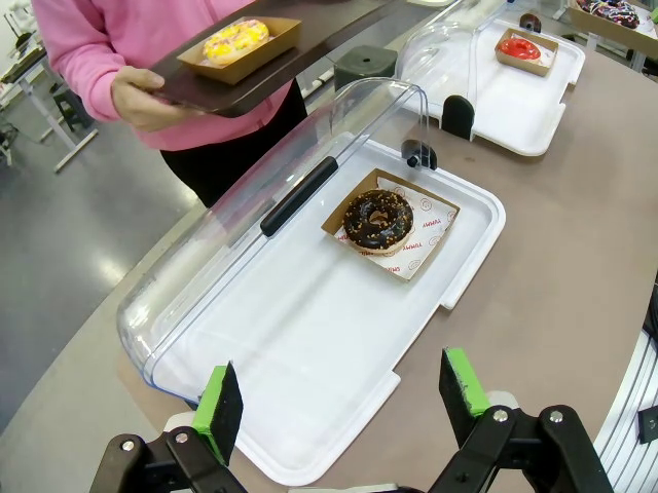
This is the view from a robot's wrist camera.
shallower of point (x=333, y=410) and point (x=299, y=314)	point (x=333, y=410)
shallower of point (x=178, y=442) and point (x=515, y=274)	point (x=178, y=442)
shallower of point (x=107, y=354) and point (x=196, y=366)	point (x=196, y=366)
